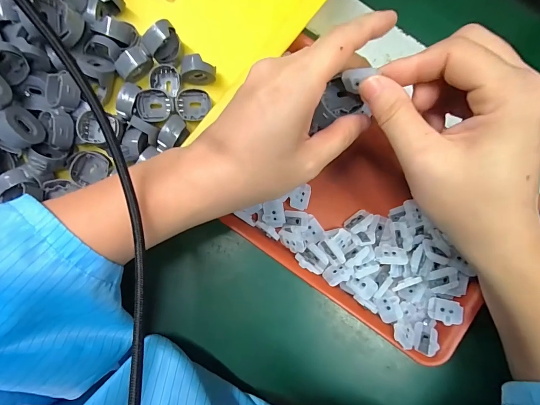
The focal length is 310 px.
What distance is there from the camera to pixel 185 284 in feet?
0.821

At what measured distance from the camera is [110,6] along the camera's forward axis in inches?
9.97

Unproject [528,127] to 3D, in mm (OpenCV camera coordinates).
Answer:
(111, -32, 138)

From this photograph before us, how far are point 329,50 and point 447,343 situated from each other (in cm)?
21.3

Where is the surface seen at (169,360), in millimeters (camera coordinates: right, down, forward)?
(-64, 100, 196)

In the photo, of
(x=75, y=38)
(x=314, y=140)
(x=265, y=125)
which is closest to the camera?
(x=265, y=125)

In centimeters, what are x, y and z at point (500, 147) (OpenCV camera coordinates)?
(10.2, -2.4, 14.2)

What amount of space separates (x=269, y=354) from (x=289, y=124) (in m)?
0.188

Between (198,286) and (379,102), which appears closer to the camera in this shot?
(379,102)

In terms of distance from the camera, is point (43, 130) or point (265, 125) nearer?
point (265, 125)

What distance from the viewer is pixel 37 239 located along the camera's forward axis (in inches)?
6.31

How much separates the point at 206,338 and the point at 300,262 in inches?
3.88

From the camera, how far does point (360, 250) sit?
9.07 inches

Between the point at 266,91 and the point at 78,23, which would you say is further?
the point at 78,23

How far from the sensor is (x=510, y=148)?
0.141 meters

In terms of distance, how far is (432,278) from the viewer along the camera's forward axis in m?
0.229

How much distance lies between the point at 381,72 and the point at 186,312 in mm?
217

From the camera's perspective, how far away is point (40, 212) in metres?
0.168

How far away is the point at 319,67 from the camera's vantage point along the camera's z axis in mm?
153

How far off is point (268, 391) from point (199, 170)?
0.183 m

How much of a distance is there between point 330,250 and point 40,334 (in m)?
0.192

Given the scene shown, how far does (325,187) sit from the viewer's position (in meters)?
0.251

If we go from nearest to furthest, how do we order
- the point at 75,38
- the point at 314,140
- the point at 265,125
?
the point at 265,125, the point at 314,140, the point at 75,38
